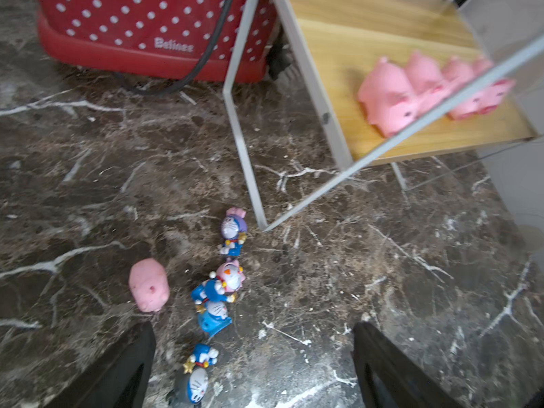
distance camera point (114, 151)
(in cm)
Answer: 24.6
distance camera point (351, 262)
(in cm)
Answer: 33.1
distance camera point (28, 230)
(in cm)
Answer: 19.3
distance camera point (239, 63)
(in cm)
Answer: 29.7
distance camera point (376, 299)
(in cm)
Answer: 32.8
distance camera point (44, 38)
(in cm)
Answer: 22.5
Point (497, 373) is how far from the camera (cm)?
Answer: 37.6
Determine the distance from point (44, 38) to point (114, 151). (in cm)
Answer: 13.1
